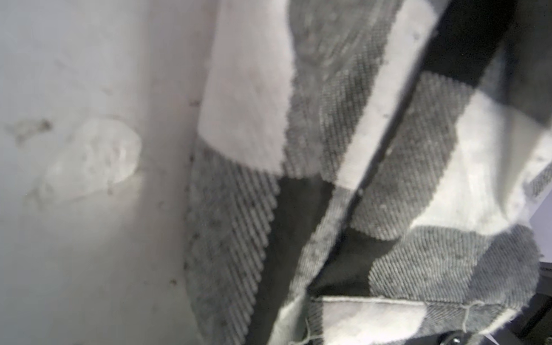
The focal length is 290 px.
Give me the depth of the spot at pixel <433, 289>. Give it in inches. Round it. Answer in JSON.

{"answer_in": 4}

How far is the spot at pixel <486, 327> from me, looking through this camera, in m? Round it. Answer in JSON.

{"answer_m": 0.12}

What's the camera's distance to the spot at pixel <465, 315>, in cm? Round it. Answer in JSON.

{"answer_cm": 11}

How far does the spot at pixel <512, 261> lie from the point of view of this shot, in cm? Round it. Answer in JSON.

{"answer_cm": 10}

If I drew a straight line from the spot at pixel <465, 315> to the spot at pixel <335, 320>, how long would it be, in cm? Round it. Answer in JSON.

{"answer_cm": 5}

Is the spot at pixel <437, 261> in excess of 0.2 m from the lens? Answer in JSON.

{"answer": false}

